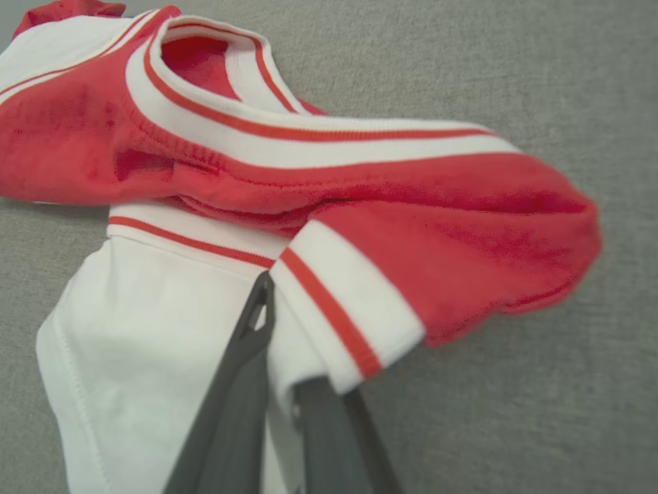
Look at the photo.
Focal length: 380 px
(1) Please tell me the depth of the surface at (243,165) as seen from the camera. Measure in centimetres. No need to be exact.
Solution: About 11 centimetres.
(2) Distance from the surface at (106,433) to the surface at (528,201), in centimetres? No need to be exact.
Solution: About 13 centimetres.
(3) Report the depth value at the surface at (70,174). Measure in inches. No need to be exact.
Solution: About 6 inches.
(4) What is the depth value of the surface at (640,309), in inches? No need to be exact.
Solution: About 4 inches.
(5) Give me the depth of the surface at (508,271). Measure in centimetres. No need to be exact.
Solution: About 8 centimetres.
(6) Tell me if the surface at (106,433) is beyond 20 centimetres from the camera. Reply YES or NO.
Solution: NO.
